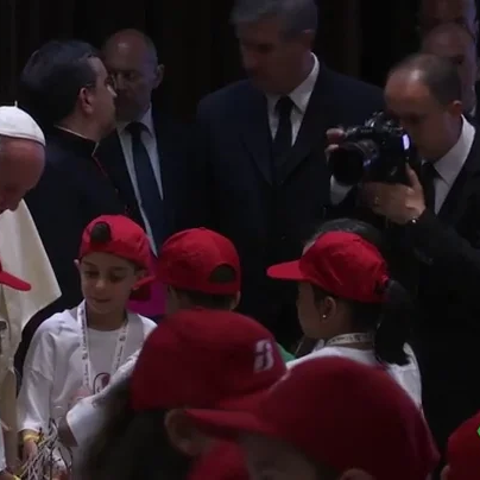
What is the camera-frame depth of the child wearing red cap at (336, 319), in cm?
543.0
